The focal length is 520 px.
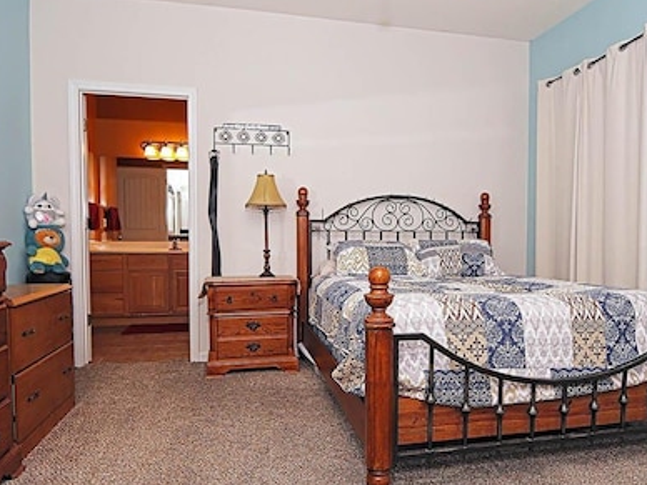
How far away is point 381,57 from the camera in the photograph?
14.0 ft

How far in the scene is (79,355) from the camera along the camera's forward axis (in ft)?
13.1

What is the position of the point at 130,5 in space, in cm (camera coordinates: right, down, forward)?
(-137, -170, 397)

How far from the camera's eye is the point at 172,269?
19.0 feet

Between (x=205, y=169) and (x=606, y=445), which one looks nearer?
(x=606, y=445)

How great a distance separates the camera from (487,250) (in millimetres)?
3781

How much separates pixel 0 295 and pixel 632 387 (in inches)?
102

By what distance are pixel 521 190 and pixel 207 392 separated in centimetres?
308

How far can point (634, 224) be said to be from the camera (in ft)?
10.4

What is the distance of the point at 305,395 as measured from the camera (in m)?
3.12

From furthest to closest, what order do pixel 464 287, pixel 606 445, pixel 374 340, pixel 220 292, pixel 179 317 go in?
pixel 179 317
pixel 220 292
pixel 464 287
pixel 606 445
pixel 374 340

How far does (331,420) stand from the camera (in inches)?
106

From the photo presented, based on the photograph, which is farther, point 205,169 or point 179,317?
point 179,317

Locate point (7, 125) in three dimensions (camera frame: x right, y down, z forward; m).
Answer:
(-1.98, -0.73, 3.53)

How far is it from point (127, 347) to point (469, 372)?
11.7ft

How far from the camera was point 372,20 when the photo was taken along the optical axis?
13.8 feet

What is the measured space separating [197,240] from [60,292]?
1.34 meters

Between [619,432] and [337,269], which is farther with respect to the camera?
[337,269]

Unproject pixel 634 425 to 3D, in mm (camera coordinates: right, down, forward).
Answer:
(1392, 820, 2200)

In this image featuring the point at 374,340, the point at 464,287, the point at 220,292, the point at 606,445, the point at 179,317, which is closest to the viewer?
the point at 374,340

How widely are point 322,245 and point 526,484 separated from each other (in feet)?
8.46

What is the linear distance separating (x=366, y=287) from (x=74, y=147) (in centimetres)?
248

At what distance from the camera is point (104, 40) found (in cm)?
395
